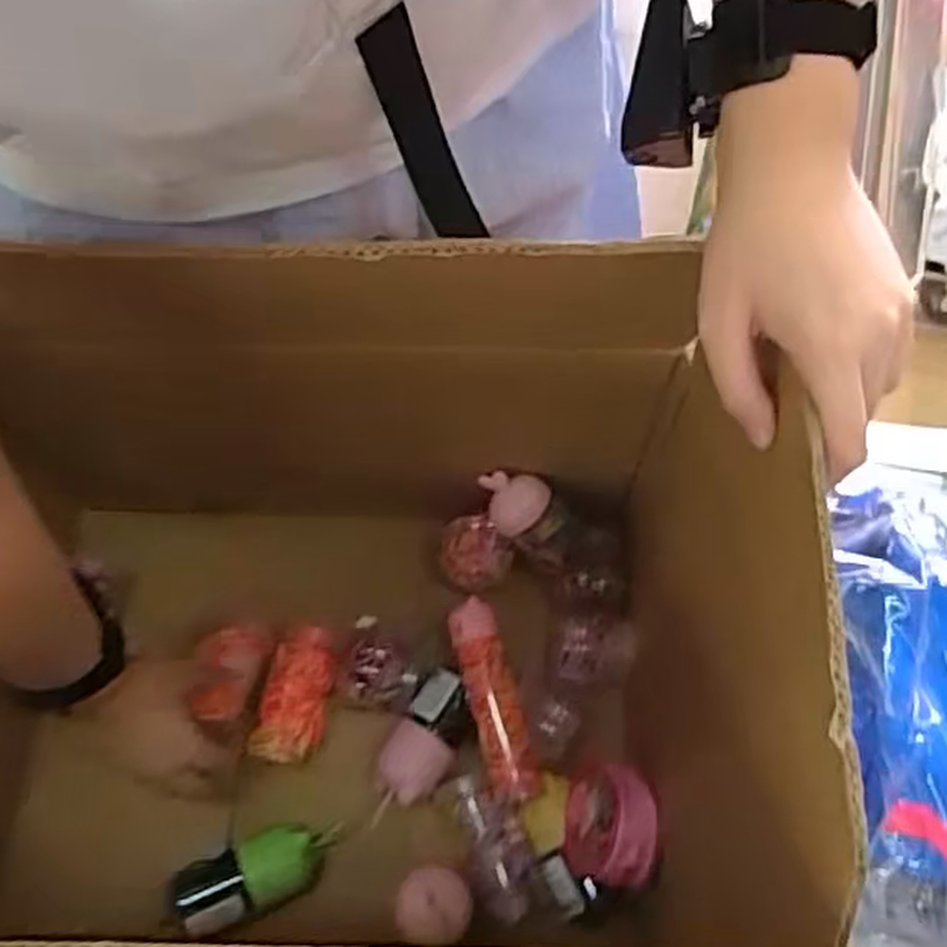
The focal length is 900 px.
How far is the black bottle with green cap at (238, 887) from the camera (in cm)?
68.0
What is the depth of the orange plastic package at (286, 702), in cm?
74.8
